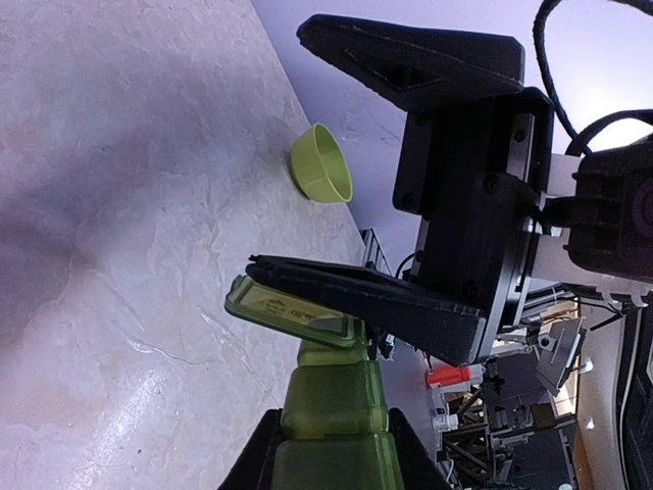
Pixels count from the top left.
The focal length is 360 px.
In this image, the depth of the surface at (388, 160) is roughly 68.6 cm.
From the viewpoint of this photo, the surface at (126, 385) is 16.7 cm away.
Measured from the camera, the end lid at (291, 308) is 11.5 cm away.
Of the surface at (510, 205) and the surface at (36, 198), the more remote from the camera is the surface at (36, 198).
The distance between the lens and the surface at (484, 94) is 11.8 cm.
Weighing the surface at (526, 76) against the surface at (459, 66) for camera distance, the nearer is the surface at (459, 66).
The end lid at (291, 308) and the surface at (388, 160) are 61.4 cm apart.
